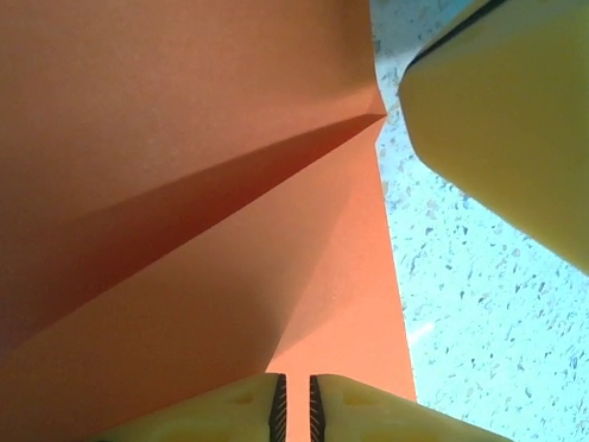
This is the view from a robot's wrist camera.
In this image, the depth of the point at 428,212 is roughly 5 inches.
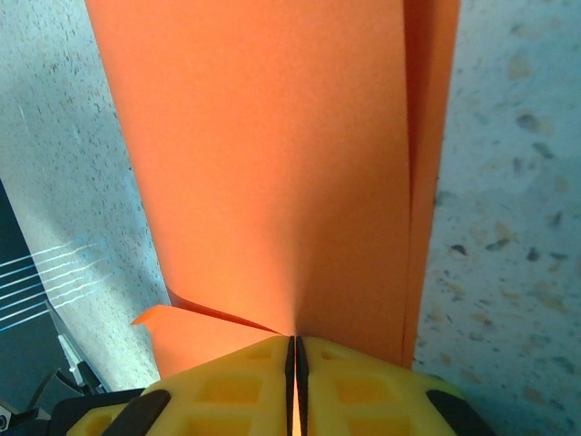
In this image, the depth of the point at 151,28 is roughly 4 inches.
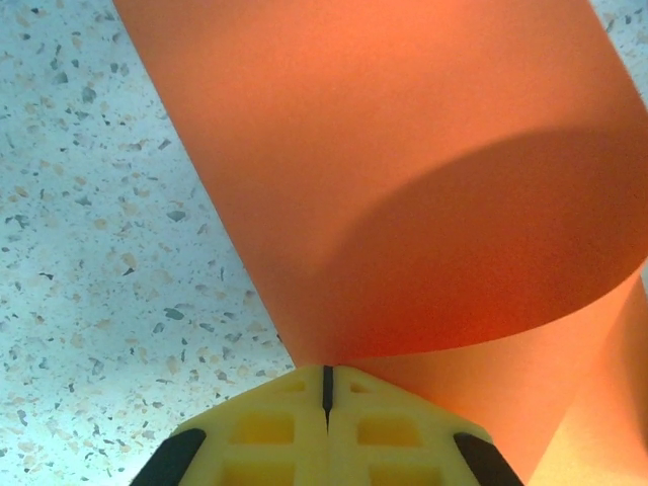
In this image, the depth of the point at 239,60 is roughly 4 inches.
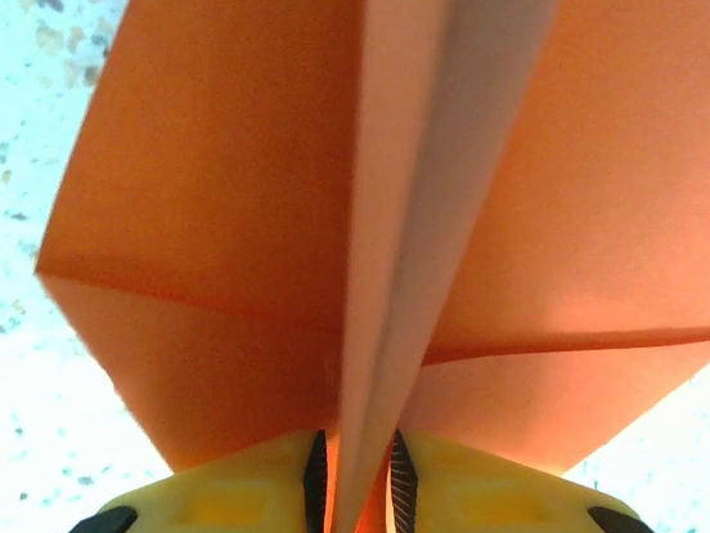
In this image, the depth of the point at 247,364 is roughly 4 inches.
